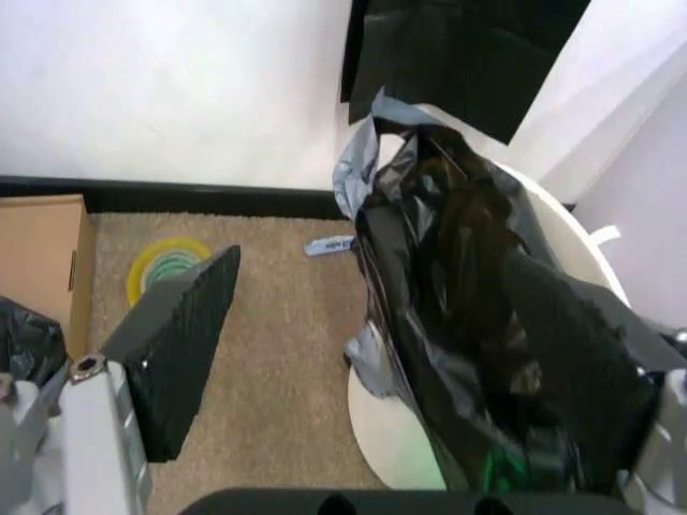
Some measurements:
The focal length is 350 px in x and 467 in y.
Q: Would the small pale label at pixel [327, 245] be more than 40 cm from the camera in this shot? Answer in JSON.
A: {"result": true}
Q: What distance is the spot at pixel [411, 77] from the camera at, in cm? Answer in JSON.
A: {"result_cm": 50.8}
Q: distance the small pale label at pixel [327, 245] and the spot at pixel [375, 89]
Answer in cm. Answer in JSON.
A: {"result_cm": 24.6}
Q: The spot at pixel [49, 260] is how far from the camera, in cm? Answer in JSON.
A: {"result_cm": 45.1}
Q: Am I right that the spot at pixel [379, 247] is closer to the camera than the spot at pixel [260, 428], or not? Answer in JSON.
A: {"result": true}
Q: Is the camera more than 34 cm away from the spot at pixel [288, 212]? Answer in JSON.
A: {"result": true}
